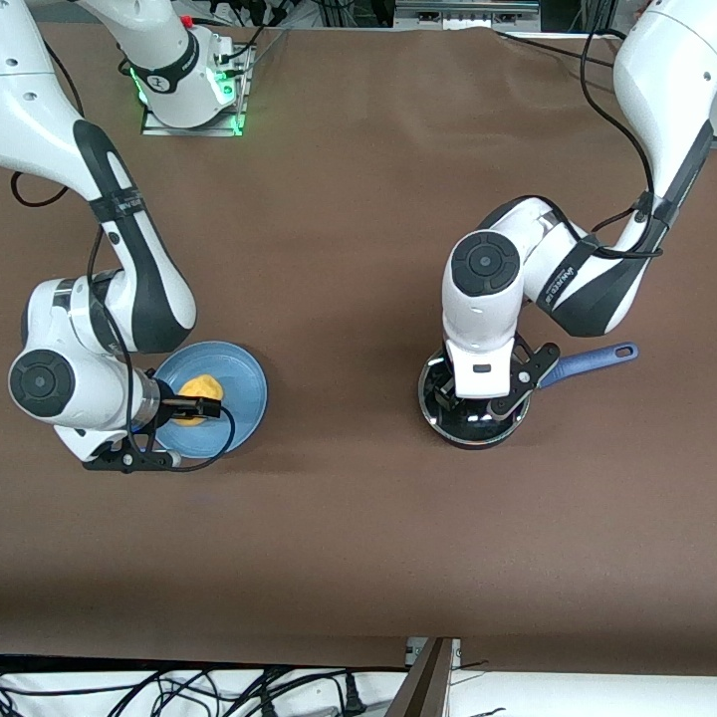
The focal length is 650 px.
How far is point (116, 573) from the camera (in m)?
1.00
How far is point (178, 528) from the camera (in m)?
1.02
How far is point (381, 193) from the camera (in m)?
1.21
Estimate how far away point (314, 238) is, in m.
1.19
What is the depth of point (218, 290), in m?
1.15
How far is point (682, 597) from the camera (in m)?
0.99
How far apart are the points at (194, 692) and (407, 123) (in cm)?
102.8
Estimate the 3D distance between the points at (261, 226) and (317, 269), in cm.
13.7
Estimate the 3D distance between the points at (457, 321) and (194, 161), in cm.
80.9
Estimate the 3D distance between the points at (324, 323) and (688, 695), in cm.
81.6
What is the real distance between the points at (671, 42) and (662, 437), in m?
0.63
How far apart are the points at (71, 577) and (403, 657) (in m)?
0.53
